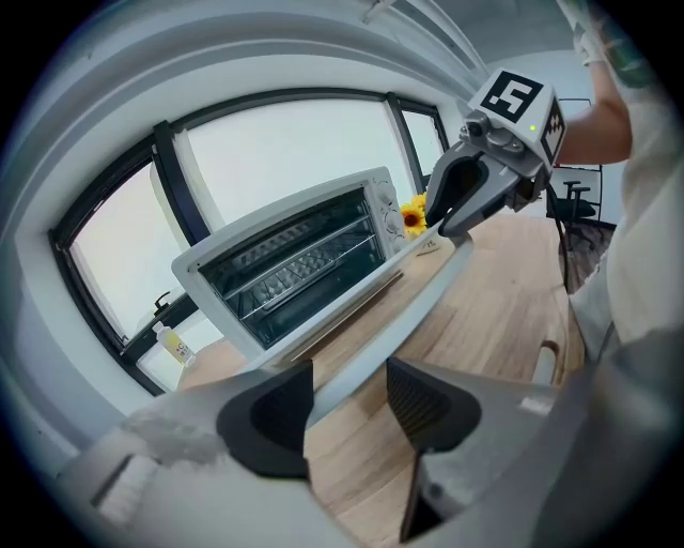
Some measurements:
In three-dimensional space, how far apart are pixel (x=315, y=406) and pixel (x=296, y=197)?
25.3 centimetres.
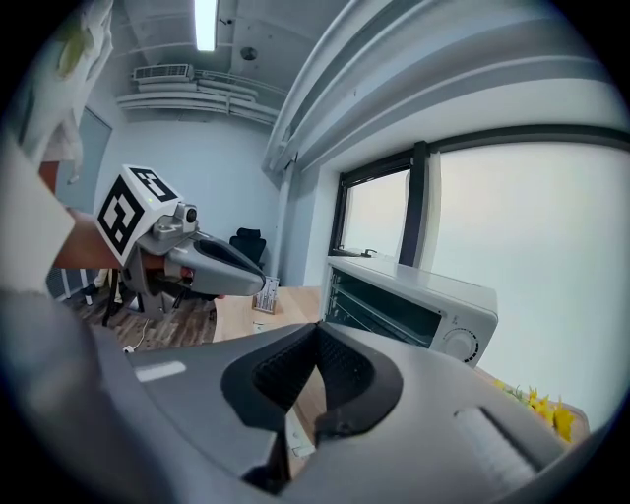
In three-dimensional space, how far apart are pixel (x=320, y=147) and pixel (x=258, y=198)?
123.9 centimetres.
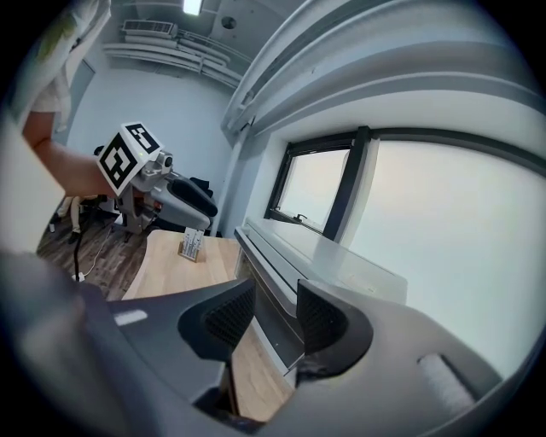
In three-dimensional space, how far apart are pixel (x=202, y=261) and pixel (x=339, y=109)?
120.1 centimetres.
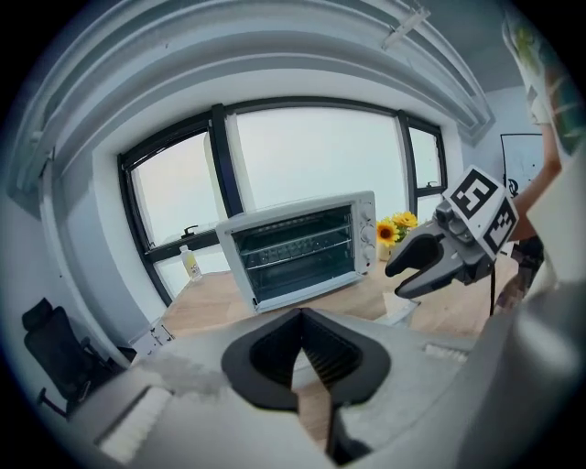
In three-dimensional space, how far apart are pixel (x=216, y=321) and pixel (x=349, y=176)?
127.2 centimetres.
